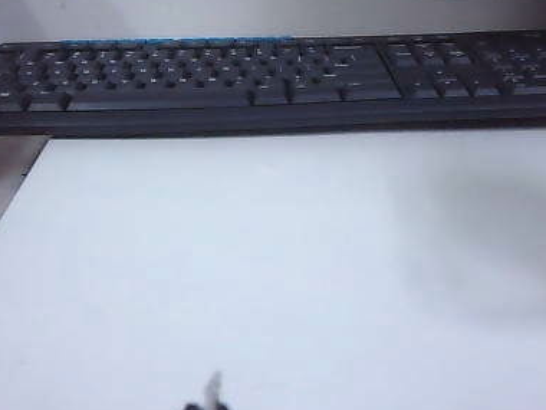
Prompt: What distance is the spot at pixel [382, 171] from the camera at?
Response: Approximately 380 millimetres.

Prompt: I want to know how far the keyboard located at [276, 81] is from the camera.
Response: Approximately 429 millimetres.

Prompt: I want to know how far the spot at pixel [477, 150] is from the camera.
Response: Approximately 402 millimetres.

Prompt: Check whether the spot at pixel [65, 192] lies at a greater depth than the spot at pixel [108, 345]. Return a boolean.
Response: True

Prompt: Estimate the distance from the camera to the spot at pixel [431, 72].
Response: Approximately 442 millimetres.

